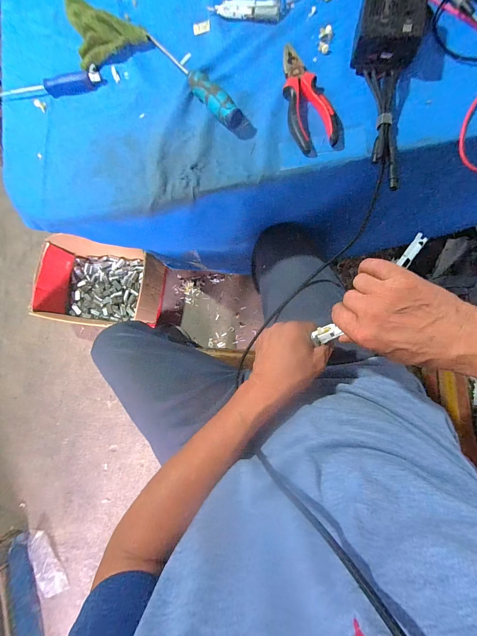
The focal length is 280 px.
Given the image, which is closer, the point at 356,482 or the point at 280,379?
the point at 356,482

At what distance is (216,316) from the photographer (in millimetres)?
1020

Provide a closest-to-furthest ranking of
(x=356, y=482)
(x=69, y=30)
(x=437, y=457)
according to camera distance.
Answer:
(x=356, y=482) < (x=437, y=457) < (x=69, y=30)

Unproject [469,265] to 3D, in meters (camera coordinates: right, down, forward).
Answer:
(0.676, -0.153, 0.808)

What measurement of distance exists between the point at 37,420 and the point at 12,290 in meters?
0.53

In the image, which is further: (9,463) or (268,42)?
(9,463)

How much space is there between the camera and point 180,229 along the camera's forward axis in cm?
50.1

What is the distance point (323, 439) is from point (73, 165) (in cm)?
51.9

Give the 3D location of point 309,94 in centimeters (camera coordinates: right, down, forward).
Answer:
(9.6, -30.2, 37.3)

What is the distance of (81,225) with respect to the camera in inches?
17.21

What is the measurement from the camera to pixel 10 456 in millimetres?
1039

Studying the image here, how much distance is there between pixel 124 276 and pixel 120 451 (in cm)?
63.4

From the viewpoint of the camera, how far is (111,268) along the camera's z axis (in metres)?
1.04

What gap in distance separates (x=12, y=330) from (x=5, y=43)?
98.1cm

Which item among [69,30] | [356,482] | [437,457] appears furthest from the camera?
[69,30]

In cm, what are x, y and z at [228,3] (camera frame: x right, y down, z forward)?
(-1.5, -45.7, 40.1)

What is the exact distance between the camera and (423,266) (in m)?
0.87

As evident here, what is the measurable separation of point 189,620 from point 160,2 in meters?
0.76

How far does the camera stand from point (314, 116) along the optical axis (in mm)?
379

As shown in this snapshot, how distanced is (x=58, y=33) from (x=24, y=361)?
1.07m

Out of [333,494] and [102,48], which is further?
[102,48]

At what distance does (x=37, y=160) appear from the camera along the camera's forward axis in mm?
431

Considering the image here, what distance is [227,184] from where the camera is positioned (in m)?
0.39
